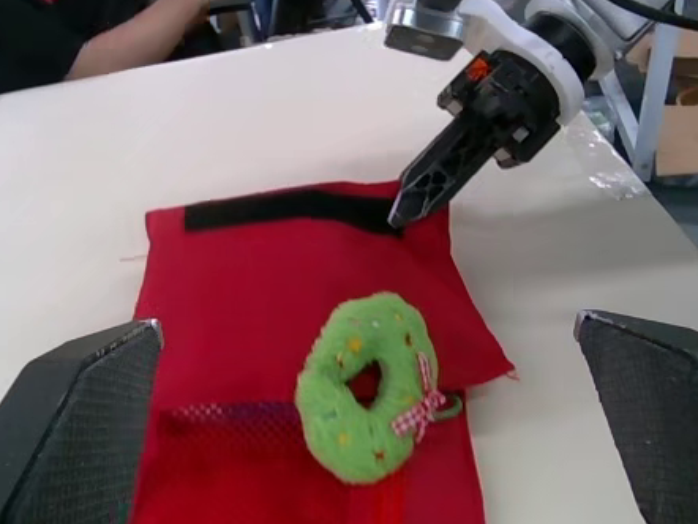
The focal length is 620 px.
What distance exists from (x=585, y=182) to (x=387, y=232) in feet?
0.462

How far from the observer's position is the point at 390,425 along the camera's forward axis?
0.244 meters

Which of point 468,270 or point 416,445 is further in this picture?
point 468,270

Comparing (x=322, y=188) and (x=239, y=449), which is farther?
(x=322, y=188)

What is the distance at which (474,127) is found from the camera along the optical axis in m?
0.321

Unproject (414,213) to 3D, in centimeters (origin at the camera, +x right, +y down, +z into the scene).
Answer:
(3.4, -2.5, 33.3)

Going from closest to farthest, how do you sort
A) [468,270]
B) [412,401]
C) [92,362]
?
[92,362] → [412,401] → [468,270]

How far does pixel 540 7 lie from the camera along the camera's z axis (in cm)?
33.5

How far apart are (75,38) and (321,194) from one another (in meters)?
0.683

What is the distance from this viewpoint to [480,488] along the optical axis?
246 millimetres

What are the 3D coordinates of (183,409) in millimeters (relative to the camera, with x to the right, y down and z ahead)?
(-75, 67, 277)

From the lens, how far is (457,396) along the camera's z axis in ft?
0.912

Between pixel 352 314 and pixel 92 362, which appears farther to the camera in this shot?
pixel 352 314

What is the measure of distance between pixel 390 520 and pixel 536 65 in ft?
0.726

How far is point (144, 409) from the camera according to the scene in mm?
93

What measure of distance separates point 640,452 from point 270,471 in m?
0.193

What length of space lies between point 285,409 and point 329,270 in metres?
0.079

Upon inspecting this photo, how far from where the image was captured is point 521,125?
31.9 cm

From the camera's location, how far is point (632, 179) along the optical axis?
0.395 m

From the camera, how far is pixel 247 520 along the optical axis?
24.1 centimetres

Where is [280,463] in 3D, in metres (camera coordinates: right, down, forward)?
(-0.029, 0.084, 0.257)

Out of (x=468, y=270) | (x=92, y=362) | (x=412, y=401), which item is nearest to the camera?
(x=92, y=362)

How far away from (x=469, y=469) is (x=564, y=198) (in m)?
0.200
